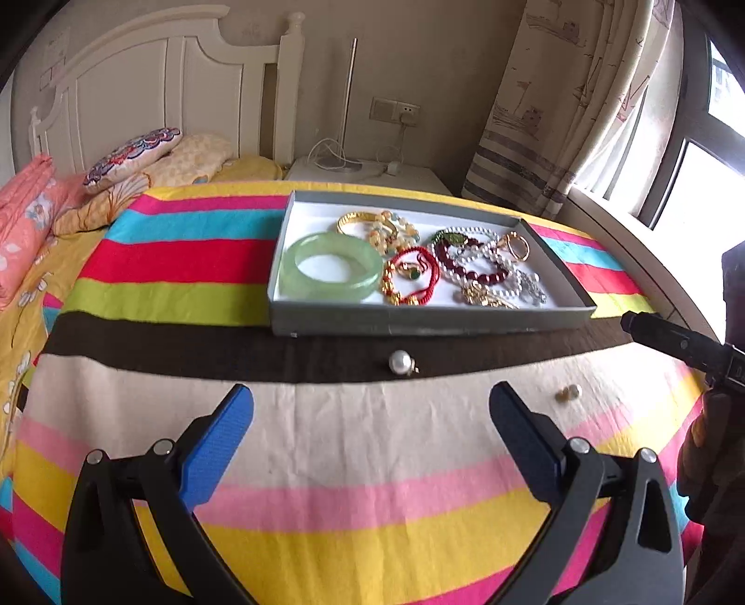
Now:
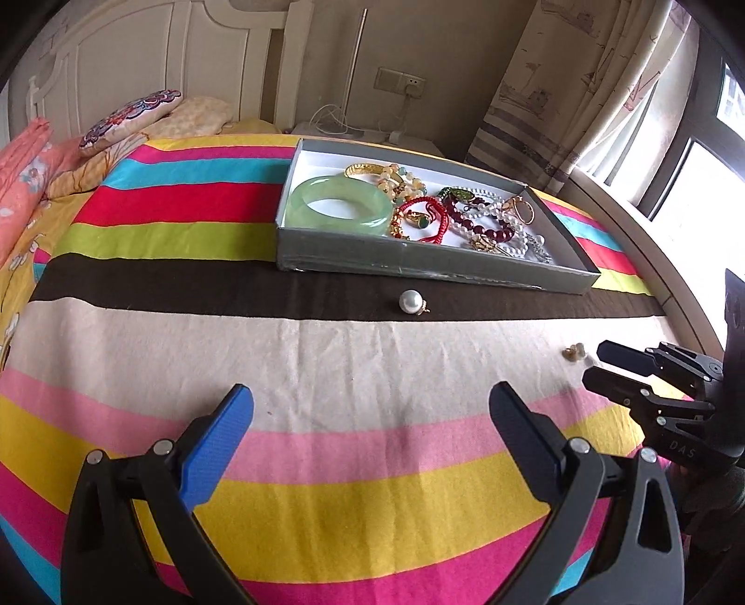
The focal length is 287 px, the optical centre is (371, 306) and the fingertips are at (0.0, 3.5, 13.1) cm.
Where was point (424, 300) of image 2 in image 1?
[412, 360]
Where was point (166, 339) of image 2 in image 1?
[174, 404]
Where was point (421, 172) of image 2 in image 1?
[414, 216]
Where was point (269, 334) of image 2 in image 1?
[267, 400]
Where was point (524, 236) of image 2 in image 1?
[518, 275]
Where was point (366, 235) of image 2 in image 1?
[354, 303]
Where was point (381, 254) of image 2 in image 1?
[369, 319]
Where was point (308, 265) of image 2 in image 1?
[301, 331]
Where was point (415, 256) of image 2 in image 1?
[404, 318]
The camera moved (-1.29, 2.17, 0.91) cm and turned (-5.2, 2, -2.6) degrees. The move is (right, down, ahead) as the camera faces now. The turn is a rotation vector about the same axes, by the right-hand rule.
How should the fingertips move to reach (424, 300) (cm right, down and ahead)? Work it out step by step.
In image 1: (412, 360)
Lens distortion: small
Without the rotation = (412, 360) rotated by (5.2, -2, 2.6) degrees = (399, 335)
Parallax in y = 335 − 300 = 35 px
Pixels from centre = 335 − 306 = 29 px
Depth = (focal length × move down − pixels from centre × move ahead) ÷ parallax = (287 × 2.17 − 29 × 0.91) ÷ 35 = (622.79 − 26.39) ÷ 35 = 596.4 ÷ 35 = 17.0 cm
Right of the camera = (x − centre x) × depth ÷ focal length = (424 − 371) × 17.0 ÷ 287 = 3.1 cm
Down from the camera = (y − centre y) × depth ÷ focal length = (300 − 306) × 17.0 ÷ 287 = -0.4 cm
From the fingertips = (right, down, depth) − fingertips = (3.1, -0.4, 17.0) − (0.0, 3.5, 13.1) = (3.1, -3.9, 3.9) cm
Between the fingers? no
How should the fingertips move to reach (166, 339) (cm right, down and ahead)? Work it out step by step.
In image 1: (174, 404)
Lens distortion: too large to triangulate
Depth by eye ≈ 12.2 cm
Right of the camera ≈ -10.7 cm
Down from the camera ≈ 1.8 cm
From the fingertips = (right, down, depth) − fingertips = (-10.7, 1.8, 12.2) − (0.0, 3.5, 13.1) = (-10.7, -1.7, -0.9) cm
Between the fingers? no
